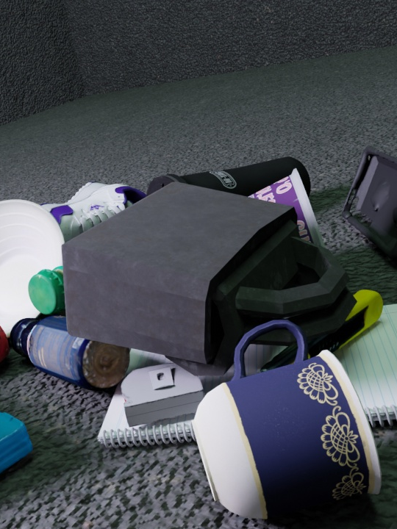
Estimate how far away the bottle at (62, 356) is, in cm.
62.0
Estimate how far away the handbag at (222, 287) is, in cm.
55.5
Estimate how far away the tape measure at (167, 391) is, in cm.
51.8
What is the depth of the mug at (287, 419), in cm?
40.4
